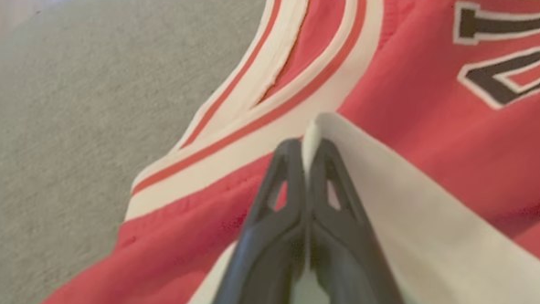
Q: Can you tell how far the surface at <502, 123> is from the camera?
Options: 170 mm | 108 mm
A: 108 mm
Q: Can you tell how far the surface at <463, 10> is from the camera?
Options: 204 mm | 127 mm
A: 127 mm
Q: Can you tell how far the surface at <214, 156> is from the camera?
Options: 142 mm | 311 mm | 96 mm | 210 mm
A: 142 mm
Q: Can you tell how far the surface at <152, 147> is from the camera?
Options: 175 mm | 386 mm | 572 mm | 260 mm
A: 175 mm
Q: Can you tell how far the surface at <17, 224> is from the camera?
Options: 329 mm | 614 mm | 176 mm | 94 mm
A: 176 mm
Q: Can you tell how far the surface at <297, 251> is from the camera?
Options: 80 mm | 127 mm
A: 80 mm
